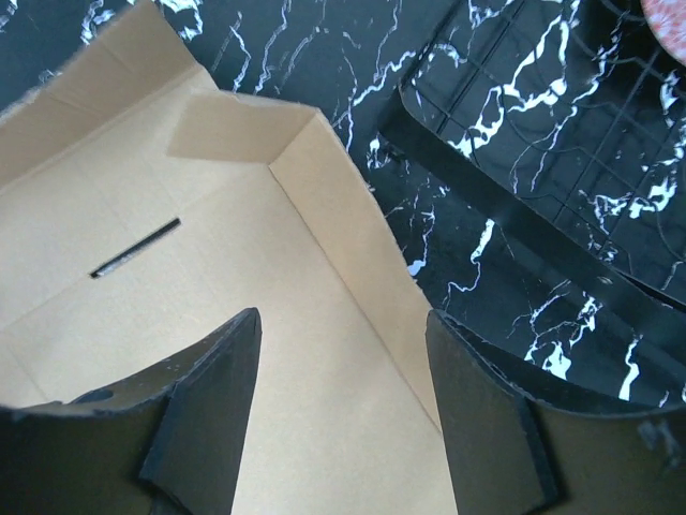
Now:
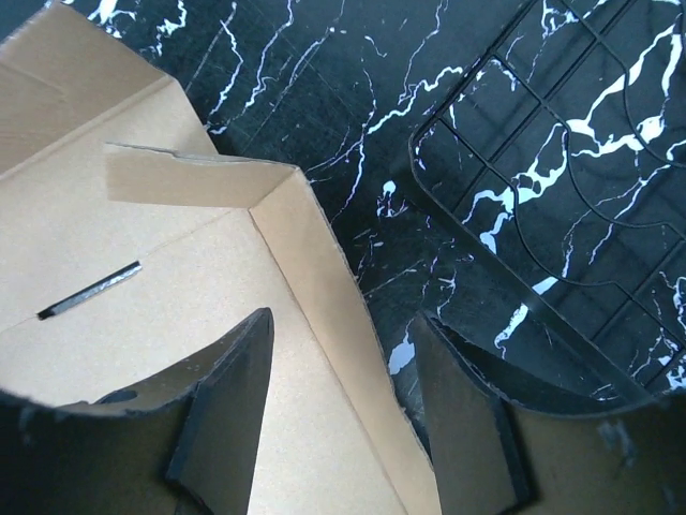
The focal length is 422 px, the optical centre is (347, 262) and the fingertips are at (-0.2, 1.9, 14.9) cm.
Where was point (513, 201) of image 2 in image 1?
[471, 146]
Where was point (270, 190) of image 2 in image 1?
[292, 138]
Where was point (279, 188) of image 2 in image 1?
[301, 133]
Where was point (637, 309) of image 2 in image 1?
[570, 212]
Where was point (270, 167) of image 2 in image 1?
[299, 110]
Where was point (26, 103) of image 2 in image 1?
[107, 79]
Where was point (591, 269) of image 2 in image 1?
[533, 194]
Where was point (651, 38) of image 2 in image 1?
[546, 25]
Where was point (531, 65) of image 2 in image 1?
[467, 48]
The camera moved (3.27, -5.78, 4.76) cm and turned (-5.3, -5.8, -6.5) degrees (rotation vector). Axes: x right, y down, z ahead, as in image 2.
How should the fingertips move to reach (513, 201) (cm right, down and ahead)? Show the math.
In image 1: (471, 146)
Lens distortion: small
Corrected for the turn = (471, 146) rotated by (5.3, 5.8, 6.5) degrees = (539, 116)
Disparity in y = 116 - 201 = -85 px
Pixels from centre = 116 - 262 = -146 px
Depth = (focal length * move down - pixels from centre * move ahead) / disparity = (422 * (-5.78) - (-146) * 4.76) / (-85) = (-2439.16 - (-694.96)) / (-85) = -1744.2 / (-85) = 20.5 cm
Right of the camera = (x - centre x) * depth / focal length = (513 - 347) * 20.5 / 422 = 8.1 cm
Down from the camera = (y - centre y) * depth / focal length = (201 - 262) * 20.5 / 422 = -3.0 cm
Offset = (right, down, depth) - fingertips = (8.1, -3.0, 20.5) - (-0.2, 1.9, 14.9) = (8.3, -4.9, 5.6) cm
If I closed now, would that point be between the fingertips? no
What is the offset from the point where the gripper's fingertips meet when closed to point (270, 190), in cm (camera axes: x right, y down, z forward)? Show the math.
In image 1: (292, 138)
Lens distortion: small
Corrected for the turn = (292, 138) rotated by (5.3, 5.8, 6.5) degrees = (351, 92)
Disparity in y = 92 - 190 = -98 px
Pixels from centre = 92 - 262 = -170 px
Depth = (focal length * move down - pixels from centre * move ahead) / disparity = (422 * (-5.78) - (-170) * 4.76) / (-98) = (-2439.16 - (-809.2)) / (-98) = -1629.96 / (-98) = 16.6 cm
Right of the camera = (x - centre x) * depth / focal length = (270 - 347) * 16.6 / 422 = -3.0 cm
Down from the camera = (y - centre y) * depth / focal length = (190 - 262) * 16.6 / 422 = -2.8 cm
Offset = (right, down, depth) - fingertips = (-3.0, -2.8, 16.6) - (-0.2, 1.9, 14.9) = (-2.8, -4.7, 1.7) cm
If I closed now, would that point be between the fingertips? no
